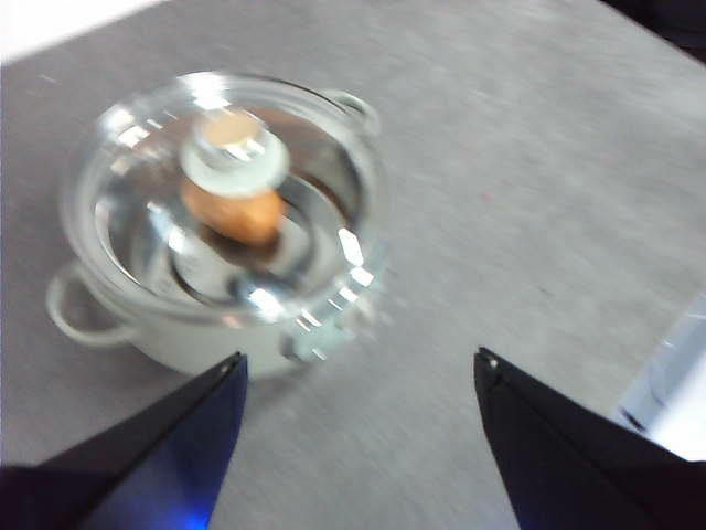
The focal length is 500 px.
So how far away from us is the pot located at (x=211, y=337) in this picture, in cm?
~36.5 cm
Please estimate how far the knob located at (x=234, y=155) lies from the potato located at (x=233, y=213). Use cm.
~8.6 cm
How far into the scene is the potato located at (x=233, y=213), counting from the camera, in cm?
~42.6 cm
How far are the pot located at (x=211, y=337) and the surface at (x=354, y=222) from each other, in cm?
~14.8 cm
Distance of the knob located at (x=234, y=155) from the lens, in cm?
~34.8 cm
